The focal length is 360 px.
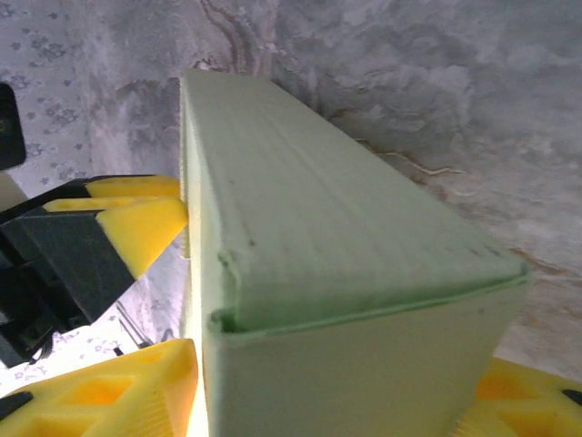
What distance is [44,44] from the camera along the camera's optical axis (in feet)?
2.064

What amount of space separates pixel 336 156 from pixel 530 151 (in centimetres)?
4.8

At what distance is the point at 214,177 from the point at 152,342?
51.7 cm

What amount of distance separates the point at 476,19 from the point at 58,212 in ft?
0.568

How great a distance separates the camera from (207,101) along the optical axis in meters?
0.120

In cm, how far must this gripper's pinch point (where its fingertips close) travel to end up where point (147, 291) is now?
42.6

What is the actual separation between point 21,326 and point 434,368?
0.621 ft

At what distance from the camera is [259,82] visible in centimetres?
16.1

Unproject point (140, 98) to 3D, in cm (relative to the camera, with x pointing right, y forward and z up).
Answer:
(-14.6, 33.9, 11.5)

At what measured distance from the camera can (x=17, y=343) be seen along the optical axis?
16.3 cm

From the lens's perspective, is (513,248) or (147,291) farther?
(147,291)

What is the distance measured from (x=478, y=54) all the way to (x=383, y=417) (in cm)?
9.1

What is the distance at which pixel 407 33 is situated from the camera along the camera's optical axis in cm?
10.8

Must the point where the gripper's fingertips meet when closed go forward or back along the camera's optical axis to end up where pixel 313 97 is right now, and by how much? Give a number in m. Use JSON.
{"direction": "forward", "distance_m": 0.053}

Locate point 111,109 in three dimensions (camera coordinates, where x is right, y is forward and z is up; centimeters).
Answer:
(-22.8, 44.5, 13.8)

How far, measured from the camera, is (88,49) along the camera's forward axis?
0.495 metres

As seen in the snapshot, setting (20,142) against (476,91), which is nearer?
(476,91)

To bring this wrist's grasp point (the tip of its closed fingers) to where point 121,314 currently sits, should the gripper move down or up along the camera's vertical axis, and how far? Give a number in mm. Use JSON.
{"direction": "down", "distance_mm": 157}

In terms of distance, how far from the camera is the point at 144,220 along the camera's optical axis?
165 mm

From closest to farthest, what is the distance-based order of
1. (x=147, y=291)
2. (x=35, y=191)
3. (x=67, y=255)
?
1. (x=67, y=255)
2. (x=147, y=291)
3. (x=35, y=191)

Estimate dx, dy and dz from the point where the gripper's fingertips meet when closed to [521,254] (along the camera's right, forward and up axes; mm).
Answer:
(60, 0, 26)

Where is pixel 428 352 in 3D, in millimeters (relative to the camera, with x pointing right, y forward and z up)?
(21, 54, -20)

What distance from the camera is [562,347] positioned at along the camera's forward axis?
9.0 cm

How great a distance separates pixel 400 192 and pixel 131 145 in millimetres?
391

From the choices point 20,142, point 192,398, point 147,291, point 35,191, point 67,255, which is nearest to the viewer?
point 192,398

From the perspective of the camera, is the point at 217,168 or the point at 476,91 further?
the point at 476,91

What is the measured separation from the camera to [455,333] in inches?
2.09
